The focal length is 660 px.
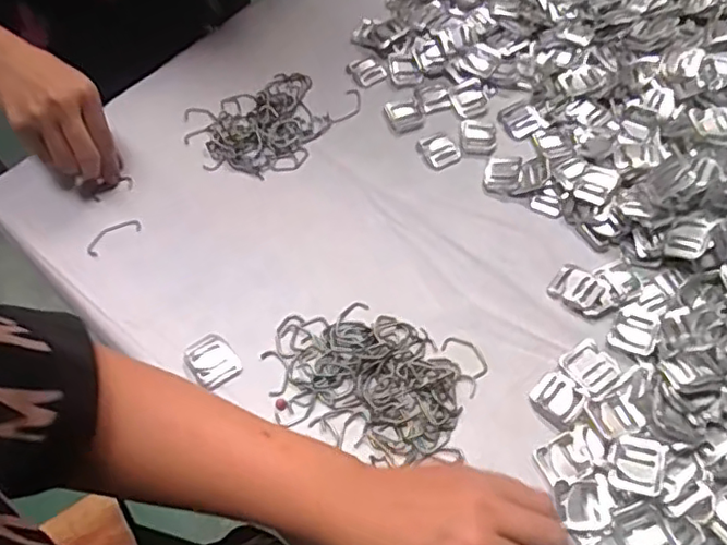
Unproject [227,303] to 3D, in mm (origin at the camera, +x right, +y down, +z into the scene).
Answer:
(-105, 24, 515)

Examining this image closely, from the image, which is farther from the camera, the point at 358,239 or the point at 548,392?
the point at 358,239

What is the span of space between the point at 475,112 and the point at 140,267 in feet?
1.05

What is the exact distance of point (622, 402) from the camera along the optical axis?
0.44 metres

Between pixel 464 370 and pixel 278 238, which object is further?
pixel 278 238

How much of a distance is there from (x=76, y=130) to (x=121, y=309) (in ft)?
0.48

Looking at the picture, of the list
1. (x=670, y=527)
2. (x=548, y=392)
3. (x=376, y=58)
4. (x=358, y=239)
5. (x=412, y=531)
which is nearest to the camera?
(x=412, y=531)

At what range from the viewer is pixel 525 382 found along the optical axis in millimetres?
466

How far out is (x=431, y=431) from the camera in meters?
0.45

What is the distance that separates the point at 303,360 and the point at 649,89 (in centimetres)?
37.2

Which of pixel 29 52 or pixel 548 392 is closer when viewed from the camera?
pixel 548 392

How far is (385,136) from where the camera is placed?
1.953 ft

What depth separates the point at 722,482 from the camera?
40.8 cm

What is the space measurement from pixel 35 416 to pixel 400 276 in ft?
0.93

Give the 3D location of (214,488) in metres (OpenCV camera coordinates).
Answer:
(-0.083, 0.120, 0.370)

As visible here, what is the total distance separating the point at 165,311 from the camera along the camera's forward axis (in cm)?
51.3

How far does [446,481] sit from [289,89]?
407mm

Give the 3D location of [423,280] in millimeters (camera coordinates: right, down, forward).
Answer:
(47, 6, 515)

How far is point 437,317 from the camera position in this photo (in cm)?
49.9

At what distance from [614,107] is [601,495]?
334 mm

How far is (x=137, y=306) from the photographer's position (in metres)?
0.52

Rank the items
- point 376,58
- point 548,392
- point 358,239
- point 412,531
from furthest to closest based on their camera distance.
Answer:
point 376,58, point 358,239, point 548,392, point 412,531

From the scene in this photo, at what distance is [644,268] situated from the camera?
0.50 meters
